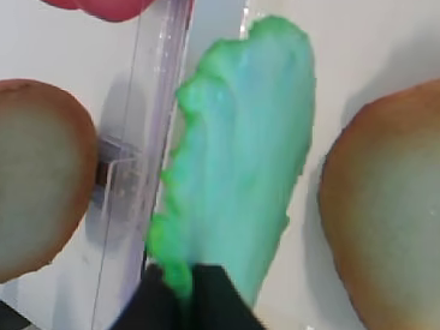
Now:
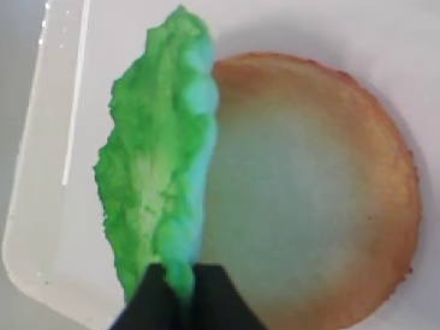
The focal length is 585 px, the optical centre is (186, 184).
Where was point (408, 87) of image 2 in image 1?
out of view
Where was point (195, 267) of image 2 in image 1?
on the gripper
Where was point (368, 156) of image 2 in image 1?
out of view
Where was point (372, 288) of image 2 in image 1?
out of view
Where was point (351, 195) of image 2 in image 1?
out of view
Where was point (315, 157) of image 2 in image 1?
out of view
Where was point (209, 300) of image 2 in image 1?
on the gripper
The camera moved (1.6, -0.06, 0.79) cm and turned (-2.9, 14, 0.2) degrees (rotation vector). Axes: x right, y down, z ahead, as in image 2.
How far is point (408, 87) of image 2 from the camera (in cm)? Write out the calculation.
In image 1: out of view, so can't triangulate
Depth by eye ≈ 17.9 cm
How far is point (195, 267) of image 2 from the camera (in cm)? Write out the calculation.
In image 1: it moves with the camera, so can't triangulate
Depth by eye ≈ 11.6 cm
